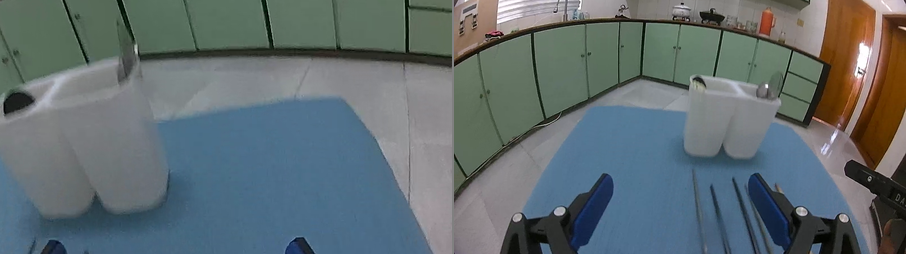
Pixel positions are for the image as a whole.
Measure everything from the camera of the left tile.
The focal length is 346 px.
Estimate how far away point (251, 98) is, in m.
1.477
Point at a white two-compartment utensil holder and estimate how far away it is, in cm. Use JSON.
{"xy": [92, 151], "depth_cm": 27.9}
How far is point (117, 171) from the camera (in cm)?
28.9
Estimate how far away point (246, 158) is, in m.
0.338
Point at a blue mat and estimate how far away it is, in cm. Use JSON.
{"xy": [260, 196], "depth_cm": 29.1}
